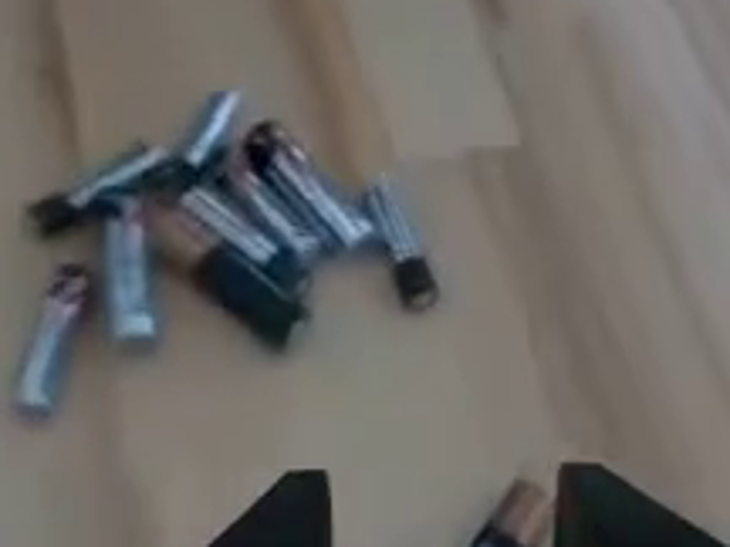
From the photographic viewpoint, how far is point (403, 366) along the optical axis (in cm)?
30.0

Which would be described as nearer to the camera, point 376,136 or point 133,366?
point 133,366

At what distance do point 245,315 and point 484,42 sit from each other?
0.14 meters

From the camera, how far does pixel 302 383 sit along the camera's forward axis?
29.3cm

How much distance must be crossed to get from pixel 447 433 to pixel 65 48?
17.2cm

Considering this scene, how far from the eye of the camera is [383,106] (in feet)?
1.15

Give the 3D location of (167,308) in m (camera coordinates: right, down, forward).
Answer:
(-0.054, 0.010, 0.300)

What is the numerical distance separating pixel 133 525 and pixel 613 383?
13.4 centimetres

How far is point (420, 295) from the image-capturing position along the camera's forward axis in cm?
30.7

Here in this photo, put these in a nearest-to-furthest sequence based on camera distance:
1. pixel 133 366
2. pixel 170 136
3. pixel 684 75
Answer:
pixel 133 366
pixel 170 136
pixel 684 75

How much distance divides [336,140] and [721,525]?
156 mm

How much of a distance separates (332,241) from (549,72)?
0.342 ft

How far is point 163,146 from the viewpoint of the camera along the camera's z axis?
32.9cm

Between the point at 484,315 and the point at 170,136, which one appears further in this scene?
the point at 170,136

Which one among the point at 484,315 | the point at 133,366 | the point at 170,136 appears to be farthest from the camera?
the point at 170,136

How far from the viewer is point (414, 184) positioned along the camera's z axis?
335 millimetres

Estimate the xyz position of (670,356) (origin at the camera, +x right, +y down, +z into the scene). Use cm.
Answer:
(8.5, 2.3, 31.2)

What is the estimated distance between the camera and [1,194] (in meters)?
0.31

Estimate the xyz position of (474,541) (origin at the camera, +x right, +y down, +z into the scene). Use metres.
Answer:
(0.027, 0.066, 0.269)

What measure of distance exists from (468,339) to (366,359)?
2.9cm

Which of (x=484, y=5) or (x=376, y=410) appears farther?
(x=484, y=5)

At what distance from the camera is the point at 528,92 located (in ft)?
1.19

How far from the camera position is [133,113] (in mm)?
337
